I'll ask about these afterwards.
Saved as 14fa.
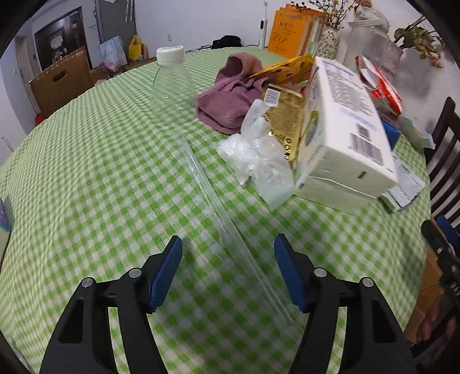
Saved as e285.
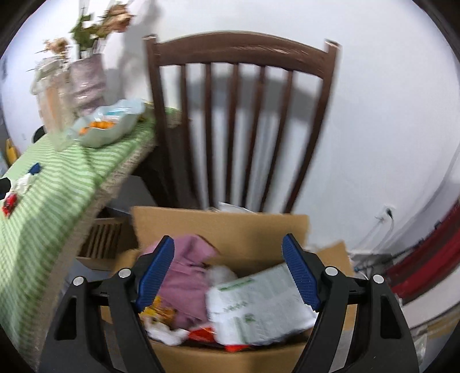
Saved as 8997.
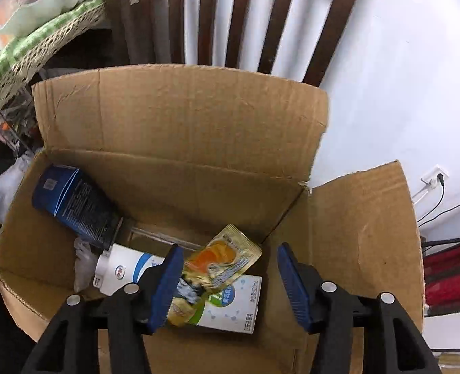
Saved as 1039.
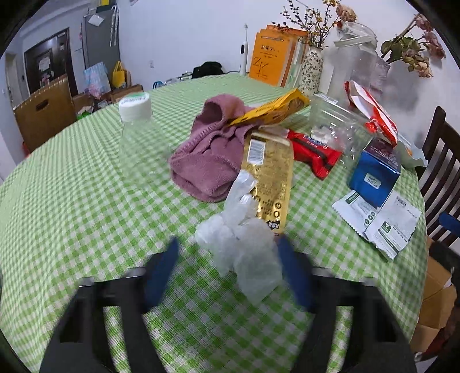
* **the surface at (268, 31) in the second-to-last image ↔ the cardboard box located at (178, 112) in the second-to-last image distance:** 19 centimeters.
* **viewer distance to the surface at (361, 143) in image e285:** 42 centimeters.
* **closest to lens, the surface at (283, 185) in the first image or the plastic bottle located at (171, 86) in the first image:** The surface at (283, 185) in the first image.
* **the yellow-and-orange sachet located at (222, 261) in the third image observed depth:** 24 centimeters.
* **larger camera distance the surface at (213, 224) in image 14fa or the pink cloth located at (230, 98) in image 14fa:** The pink cloth located at (230, 98) in image 14fa.
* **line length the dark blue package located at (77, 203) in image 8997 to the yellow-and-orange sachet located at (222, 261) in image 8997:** 18 centimeters.
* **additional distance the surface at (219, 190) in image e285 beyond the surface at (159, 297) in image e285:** 26 centimeters.
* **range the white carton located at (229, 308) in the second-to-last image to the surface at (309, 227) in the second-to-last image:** 14 centimeters.
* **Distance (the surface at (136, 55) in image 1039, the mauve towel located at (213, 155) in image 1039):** 219 centimeters.
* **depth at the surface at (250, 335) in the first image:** 9 centimeters.
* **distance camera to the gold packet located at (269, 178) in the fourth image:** 18 centimeters.
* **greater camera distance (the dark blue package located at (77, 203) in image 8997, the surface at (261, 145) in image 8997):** The dark blue package located at (77, 203) in image 8997.
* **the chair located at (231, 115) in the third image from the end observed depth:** 35 centimeters.
